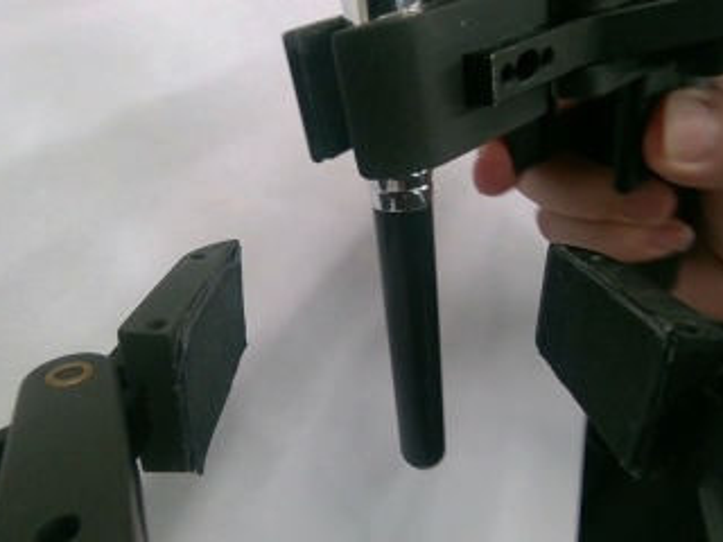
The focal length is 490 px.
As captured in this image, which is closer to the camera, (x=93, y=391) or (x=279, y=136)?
(x=93, y=391)

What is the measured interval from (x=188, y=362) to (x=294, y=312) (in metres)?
0.114

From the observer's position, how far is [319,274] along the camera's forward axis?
20.5 centimetres

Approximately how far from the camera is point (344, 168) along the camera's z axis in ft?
0.811

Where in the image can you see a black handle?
(410,339)

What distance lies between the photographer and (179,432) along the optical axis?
0.240ft

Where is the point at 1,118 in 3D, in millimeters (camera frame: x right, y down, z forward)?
(-119, -51, 157)

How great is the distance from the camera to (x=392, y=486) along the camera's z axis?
6.87 inches

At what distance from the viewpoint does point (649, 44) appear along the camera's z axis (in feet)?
0.300

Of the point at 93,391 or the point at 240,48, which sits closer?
the point at 93,391

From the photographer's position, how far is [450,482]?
18.9cm

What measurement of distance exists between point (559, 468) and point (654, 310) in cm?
17.8

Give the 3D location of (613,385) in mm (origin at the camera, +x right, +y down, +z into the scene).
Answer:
(42, 19, 84)

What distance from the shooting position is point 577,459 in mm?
236

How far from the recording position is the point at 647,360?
75 mm

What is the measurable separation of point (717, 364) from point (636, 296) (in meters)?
0.015

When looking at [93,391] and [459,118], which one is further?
[459,118]
